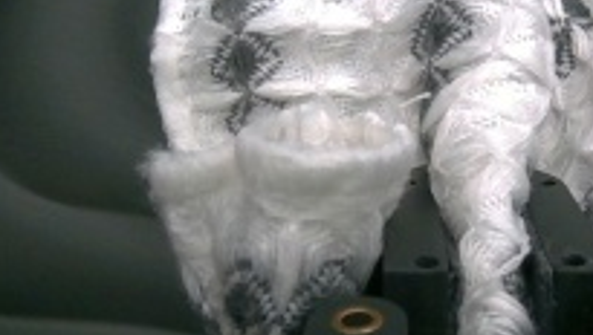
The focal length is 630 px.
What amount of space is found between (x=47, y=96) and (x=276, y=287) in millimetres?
152

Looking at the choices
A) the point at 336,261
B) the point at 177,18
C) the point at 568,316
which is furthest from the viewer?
the point at 177,18

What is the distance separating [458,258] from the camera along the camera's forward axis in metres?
0.084

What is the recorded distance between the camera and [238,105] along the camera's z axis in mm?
109

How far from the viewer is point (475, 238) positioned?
0.274 ft

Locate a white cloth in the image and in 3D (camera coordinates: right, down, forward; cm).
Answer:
[444,44], at (2.5, -2.1, 10.4)

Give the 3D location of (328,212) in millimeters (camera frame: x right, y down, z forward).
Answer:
(5, 7, 93)

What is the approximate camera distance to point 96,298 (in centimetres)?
21.5

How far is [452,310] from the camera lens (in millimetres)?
79

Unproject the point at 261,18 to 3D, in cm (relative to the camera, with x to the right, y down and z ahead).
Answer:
(-0.5, -2.5, 10.7)

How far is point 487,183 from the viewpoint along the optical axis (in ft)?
0.289

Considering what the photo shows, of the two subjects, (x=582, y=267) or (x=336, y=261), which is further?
(x=336, y=261)

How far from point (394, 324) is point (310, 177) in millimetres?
29

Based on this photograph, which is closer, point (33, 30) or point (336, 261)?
point (336, 261)

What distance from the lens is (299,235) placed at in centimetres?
9.4

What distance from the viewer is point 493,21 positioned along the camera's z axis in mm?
102

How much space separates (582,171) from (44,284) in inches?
6.65
